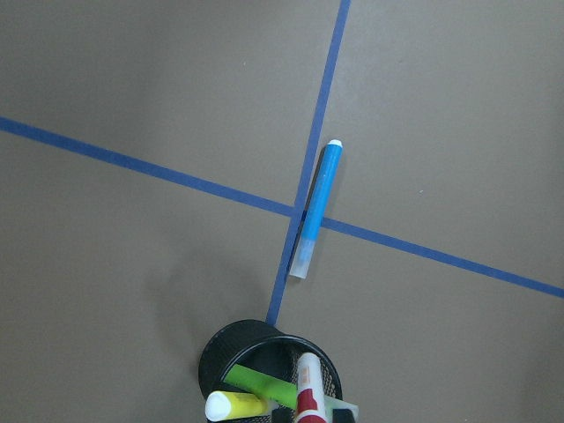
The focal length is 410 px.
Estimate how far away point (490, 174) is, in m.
0.453
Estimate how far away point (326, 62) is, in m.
0.406
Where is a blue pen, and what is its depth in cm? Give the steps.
Position in the image: (304, 250)
Endpoints: (297, 276), (336, 140)
Apparent size = √((336 - 297)² + (276 - 140)²) = 141 px
True size ≈ 13.2 cm
Depth = focal length × true size / apparent size = 410 × 13.2 / 141 = 38.4 cm
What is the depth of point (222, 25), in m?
0.377
